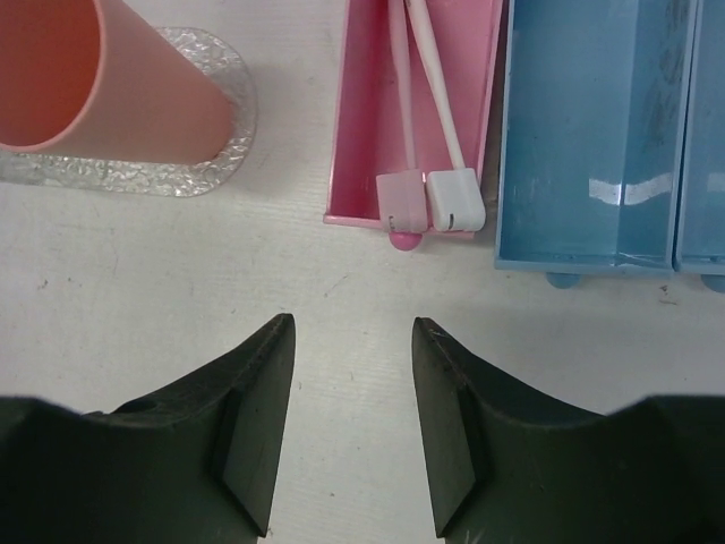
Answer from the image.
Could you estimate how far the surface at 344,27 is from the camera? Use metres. Depth: 0.214 metres.
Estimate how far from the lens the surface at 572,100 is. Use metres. That's 0.257 metres.
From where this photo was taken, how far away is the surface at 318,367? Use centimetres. Looks like 31.0 centimetres.
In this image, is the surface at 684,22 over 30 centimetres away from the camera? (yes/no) no
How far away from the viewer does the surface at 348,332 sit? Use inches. Depth: 11.9 inches.
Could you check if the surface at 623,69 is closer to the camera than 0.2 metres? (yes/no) no
